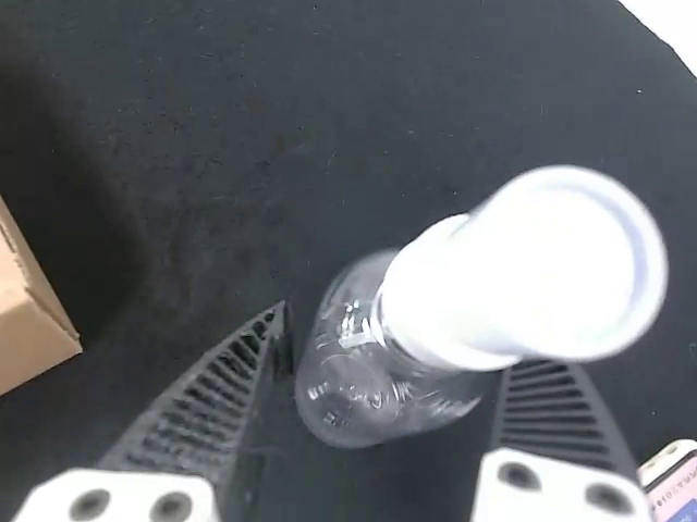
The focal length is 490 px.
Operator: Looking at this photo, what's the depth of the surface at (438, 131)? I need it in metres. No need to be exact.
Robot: 0.24
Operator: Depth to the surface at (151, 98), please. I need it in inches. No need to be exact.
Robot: 9
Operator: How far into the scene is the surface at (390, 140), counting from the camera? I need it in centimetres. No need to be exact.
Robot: 23
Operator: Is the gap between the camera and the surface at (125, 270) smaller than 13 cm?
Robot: No
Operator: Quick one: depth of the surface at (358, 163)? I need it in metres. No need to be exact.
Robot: 0.22
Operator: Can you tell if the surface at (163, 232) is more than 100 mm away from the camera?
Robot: Yes
